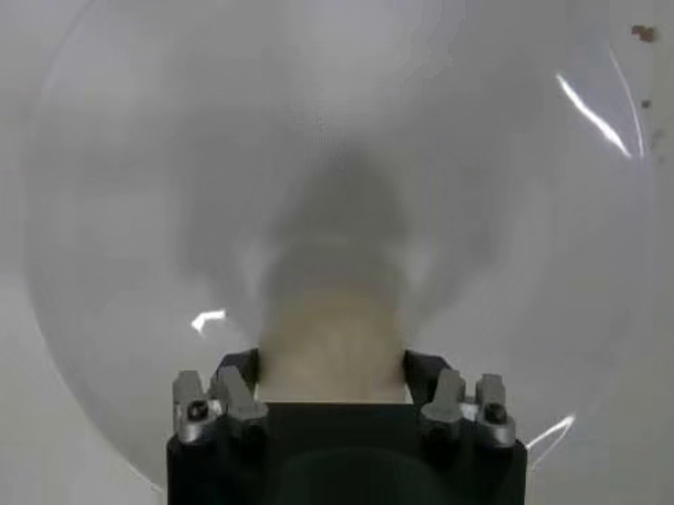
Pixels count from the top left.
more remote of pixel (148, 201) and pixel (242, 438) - Pixel (148, 201)
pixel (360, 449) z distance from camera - 14.2 cm
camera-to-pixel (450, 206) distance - 25.1 cm
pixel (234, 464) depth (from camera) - 13.2 cm
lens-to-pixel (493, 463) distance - 14.3 cm
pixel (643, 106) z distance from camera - 26.6 cm
